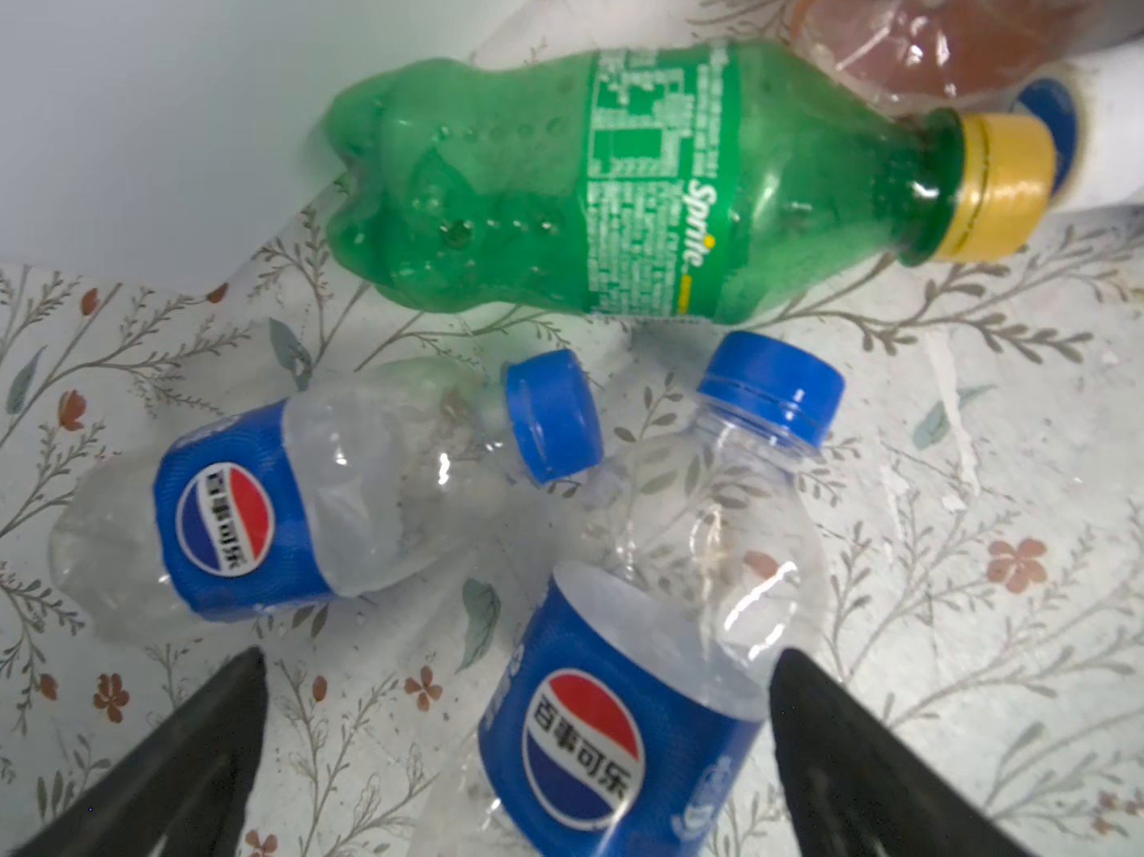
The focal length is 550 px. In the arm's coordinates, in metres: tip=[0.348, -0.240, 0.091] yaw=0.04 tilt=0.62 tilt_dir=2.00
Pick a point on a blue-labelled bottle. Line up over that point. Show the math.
Blue-labelled bottle: pixel (604, 734)
Spot straight below the gripper: (543, 629)
Offset right in the picture ≈ 0.013 m
Offset up in the picture ≈ -0.016 m
Picture right, in the arm's axes = (cos(yaw), sin(yaw)) = (cos(0.04), sin(0.04)) = (0.999, 0.040)
Picture up, in the arm's axes = (-sin(yaw), cos(yaw)) = (-0.040, 0.999)
Move = offset right × picture right + offset up × picture up = 0.013 × (0.999, 0.040) + (-0.016) × (-0.040, 0.999) = (0.014, -0.015) m
Goal = tip + move = (0.348, -0.240) + (0.014, -0.015) = (0.362, -0.255) m
Distance to move = √(0.014² + (-0.015)²) = 0.021 m
Lined up before moving (within 0.02 m)? 0.021 ≥ 0.02, so no
